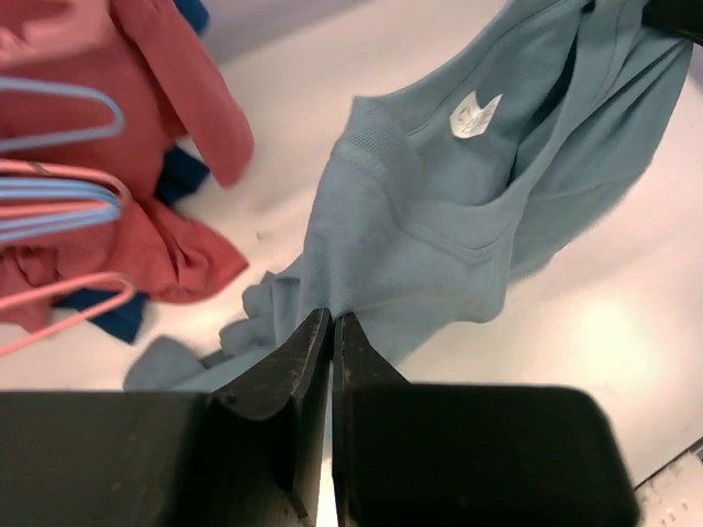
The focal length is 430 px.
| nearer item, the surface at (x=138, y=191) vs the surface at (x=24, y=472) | The surface at (x=24, y=472) |
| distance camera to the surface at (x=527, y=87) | 240 mm |
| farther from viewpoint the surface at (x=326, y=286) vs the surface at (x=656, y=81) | The surface at (x=656, y=81) |
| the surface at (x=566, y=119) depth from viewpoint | 242 mm |
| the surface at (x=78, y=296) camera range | 469 mm |
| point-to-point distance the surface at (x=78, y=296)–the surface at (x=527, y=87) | 478 mm |
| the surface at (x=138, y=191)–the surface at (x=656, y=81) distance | 471 mm |
